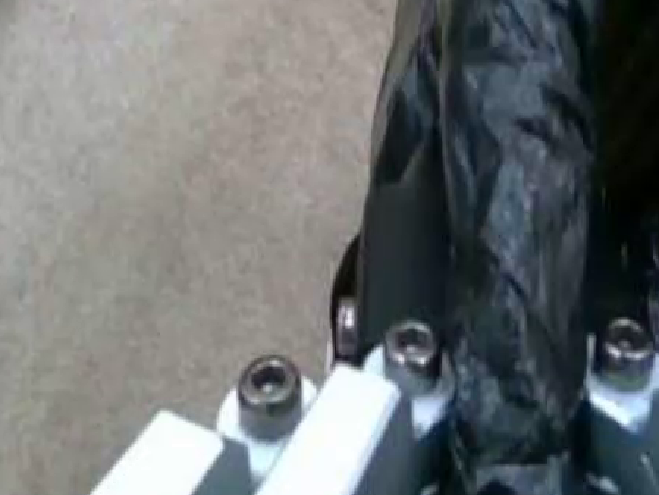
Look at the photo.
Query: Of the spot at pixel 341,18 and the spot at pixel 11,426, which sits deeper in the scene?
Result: the spot at pixel 341,18
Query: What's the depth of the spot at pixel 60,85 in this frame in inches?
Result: 19.3 in
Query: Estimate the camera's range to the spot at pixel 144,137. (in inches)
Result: 18.8 in
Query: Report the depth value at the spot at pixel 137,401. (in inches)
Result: 16.5 in
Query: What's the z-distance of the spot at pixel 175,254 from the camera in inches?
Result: 17.7 in
